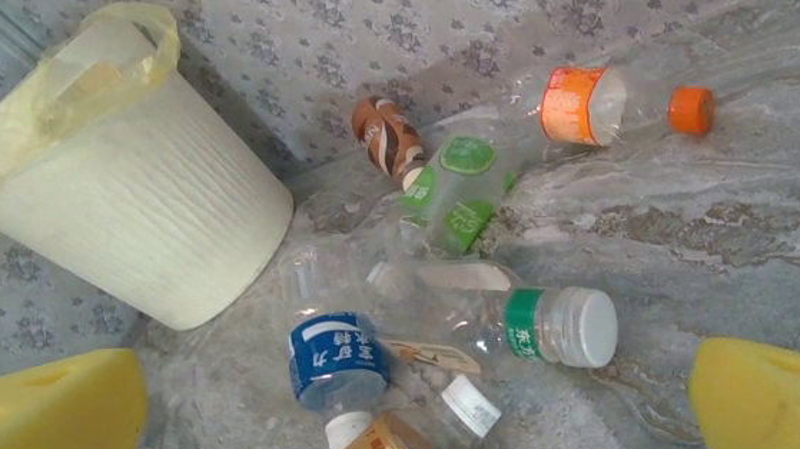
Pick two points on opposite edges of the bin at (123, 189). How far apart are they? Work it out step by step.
Real size ~ 30.1 cm
Opposite edges: (28, 76), (238, 297)
Apparent size = sqrt((238 - 28)**2 + (297 - 76)**2) = 305 px
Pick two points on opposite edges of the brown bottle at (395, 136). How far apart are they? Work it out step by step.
Real size ~ 5.3 cm
Opposite edges: (368, 156), (411, 125)
Apparent size = sqrt((411 - 368)**2 + (156 - 125)**2) = 53 px
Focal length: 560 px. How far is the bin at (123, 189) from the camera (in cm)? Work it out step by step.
Depth = focal length * real size / apparent size = 560 * 30.1 / 305 = 55.3 cm
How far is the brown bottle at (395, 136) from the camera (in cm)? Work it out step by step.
Depth = focal length * real size / apparent size = 560 * 5.3 / 53 = 56.0 cm
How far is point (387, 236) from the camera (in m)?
0.438
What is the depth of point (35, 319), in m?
0.699
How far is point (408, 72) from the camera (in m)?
0.630
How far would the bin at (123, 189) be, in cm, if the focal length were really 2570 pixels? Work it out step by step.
Depth = focal length * real size / apparent size = 2570 * 30.1 / 305 = 253.6 cm
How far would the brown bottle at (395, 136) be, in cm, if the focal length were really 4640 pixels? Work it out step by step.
Depth = focal length * real size / apparent size = 4640 * 5.3 / 53 = 464.0 cm
